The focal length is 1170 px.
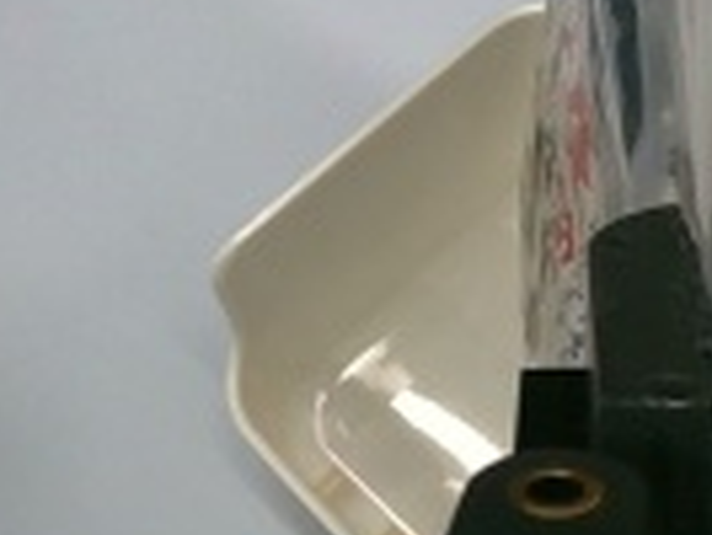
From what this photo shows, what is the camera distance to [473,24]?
424 mm

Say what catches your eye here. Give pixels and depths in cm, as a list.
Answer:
- tray [302,291]: 33.2 cm

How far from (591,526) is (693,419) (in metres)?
0.013

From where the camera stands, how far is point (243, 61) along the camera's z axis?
1.420ft

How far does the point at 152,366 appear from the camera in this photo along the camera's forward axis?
390 mm

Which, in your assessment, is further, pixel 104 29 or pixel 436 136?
pixel 104 29

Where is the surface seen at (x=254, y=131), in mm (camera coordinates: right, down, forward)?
(-33, -48, 420)

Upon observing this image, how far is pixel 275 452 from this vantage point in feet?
1.056

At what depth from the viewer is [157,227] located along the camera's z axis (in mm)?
410

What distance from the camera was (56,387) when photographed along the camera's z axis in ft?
1.284

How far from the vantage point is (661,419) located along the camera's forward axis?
0.249 ft

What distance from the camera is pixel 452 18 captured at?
1.401 ft

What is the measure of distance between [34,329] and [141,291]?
3.5cm

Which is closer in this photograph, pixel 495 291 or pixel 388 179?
pixel 388 179

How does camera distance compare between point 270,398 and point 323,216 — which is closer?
point 323,216

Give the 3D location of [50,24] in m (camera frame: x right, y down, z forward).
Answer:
(-0.107, -0.089, 0.451)

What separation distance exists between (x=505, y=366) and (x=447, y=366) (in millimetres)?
18

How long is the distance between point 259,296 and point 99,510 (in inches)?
3.89
